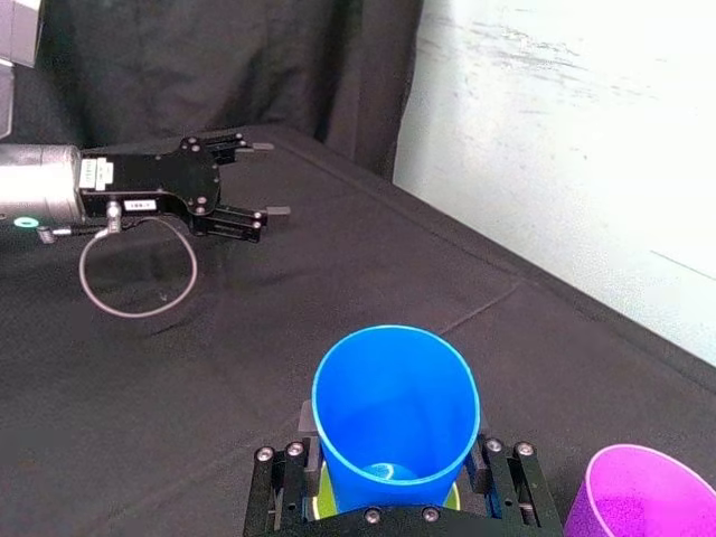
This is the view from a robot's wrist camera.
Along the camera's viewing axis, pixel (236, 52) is 716 mm out.
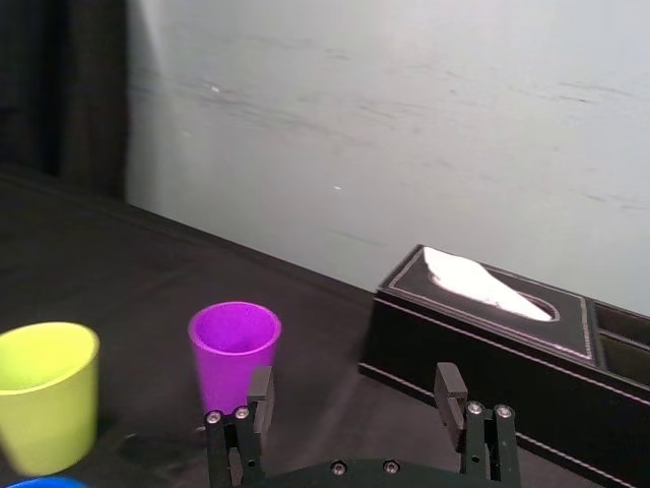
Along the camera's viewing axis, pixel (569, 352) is 297 mm out.
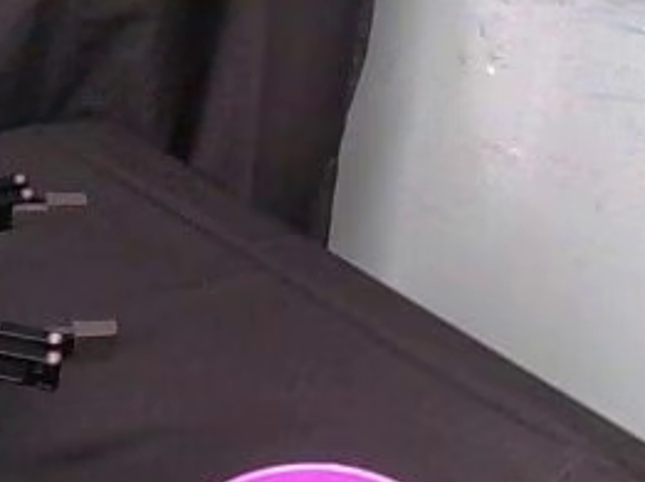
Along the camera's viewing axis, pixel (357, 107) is 1060 mm out.
